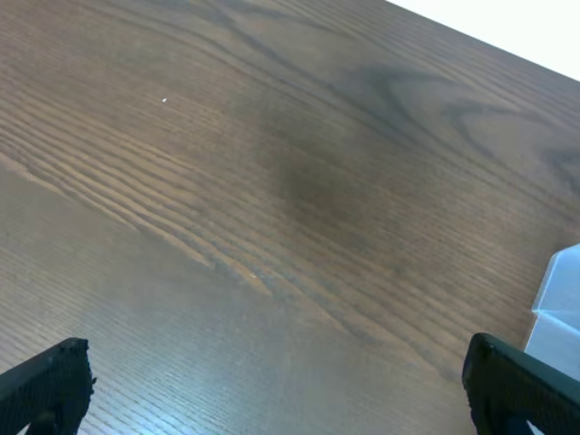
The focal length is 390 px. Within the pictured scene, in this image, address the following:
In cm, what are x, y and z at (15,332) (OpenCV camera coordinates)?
(-23.8, 10.0, 32.4)

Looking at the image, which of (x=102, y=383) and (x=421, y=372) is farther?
(x=421, y=372)

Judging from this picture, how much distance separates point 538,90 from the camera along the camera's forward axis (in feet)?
1.413

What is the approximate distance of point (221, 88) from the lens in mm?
399

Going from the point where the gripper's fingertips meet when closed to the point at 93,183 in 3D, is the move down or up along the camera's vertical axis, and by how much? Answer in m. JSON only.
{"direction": "up", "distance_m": 0.067}

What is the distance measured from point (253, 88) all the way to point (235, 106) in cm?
2.8

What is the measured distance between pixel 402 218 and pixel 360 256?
5.7 cm

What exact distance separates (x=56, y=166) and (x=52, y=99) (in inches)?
2.86

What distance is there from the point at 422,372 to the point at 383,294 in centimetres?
7.4

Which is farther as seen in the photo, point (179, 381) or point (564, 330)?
point (564, 330)

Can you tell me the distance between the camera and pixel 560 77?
0.437 metres

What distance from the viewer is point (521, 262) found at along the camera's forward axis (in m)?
0.381

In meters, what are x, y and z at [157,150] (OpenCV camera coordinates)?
(-0.129, -0.065, 0.376)

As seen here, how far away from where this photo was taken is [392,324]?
355mm

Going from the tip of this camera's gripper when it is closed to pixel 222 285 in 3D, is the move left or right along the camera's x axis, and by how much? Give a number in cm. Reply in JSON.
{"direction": "left", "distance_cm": 5.5}

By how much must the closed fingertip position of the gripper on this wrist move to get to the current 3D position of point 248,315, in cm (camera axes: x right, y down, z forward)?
(-3.1, 5.3, 25.0)

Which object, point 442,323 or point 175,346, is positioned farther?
point 442,323

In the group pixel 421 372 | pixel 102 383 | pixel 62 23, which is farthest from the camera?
pixel 62 23

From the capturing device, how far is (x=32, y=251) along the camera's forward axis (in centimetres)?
34.1

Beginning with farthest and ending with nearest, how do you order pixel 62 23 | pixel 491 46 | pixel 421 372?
pixel 491 46, pixel 62 23, pixel 421 372

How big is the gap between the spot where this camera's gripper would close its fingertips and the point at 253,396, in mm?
264

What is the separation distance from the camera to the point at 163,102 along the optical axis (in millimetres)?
390

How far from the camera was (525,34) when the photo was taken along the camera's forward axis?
0.416 m

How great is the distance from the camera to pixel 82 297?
336 millimetres

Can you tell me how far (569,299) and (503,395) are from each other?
365 mm

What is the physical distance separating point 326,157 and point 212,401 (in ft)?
0.805

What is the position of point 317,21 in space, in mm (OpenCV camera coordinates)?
(29, -214, 429)
